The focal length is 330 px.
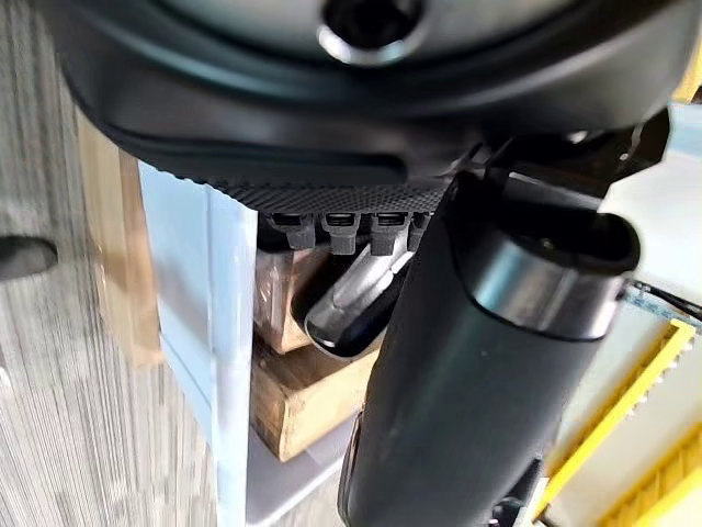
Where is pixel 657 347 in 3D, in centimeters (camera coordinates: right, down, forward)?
(88.7, 21.5, 101.6)

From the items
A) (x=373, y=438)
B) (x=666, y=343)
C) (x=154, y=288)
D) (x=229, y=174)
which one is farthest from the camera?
(x=666, y=343)

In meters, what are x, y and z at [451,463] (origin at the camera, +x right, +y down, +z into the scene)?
(0.019, 0.041, 0.073)

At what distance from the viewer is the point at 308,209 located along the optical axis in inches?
3.72

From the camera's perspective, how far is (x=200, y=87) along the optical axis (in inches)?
1.78

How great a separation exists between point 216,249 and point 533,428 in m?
0.168

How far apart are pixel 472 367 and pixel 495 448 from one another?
21 mm

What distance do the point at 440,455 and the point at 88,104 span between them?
0.092 meters

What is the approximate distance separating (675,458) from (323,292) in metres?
1.347

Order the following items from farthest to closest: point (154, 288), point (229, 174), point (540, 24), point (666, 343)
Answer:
point (666, 343), point (154, 288), point (229, 174), point (540, 24)

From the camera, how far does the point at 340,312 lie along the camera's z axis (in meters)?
0.366

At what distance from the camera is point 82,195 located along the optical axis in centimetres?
48.9

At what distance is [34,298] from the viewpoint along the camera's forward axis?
0.525 meters

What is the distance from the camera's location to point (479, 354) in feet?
0.192

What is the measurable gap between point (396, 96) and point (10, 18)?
0.602 m

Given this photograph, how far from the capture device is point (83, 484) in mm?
741

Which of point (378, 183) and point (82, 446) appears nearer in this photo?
point (378, 183)

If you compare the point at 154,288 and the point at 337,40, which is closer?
the point at 337,40

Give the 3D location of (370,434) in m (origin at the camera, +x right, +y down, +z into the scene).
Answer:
(0.001, 0.040, 0.086)

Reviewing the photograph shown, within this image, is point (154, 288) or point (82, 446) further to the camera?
point (82, 446)

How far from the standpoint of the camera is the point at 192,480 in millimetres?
980

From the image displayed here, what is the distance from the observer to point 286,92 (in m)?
0.045

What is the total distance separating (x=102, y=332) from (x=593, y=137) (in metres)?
0.760
